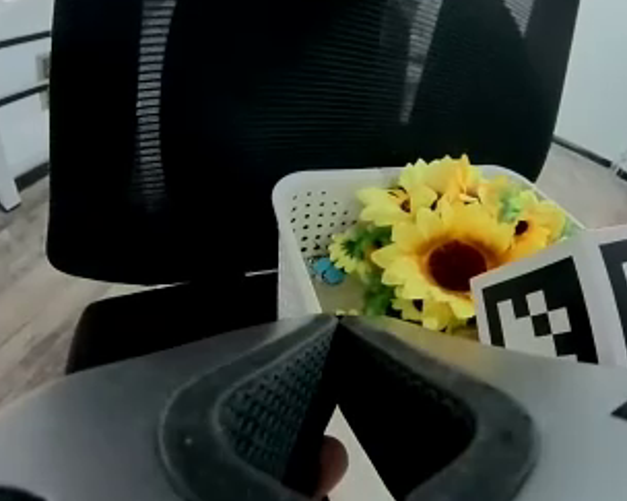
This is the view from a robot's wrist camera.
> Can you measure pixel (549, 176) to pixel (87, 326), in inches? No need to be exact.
Around 101 in
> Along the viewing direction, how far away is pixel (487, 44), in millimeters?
Around 198 mm
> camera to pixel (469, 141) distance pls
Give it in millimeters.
Around 254 mm
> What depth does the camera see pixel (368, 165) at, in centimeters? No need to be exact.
Around 24 cm
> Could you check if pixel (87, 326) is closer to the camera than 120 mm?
Nope
